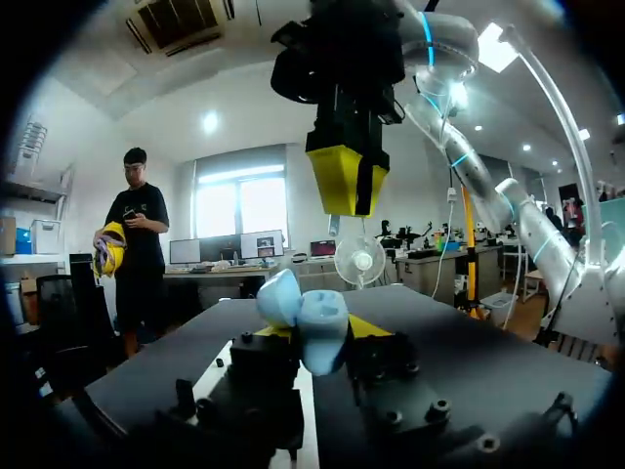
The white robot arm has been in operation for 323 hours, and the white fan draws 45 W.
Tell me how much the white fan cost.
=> Can't tell from the photo
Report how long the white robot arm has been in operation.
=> 323 hours
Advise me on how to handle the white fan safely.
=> Keep fingers away from the blades
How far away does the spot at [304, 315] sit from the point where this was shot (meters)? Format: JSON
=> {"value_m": 0.1}
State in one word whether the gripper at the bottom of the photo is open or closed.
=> Closed
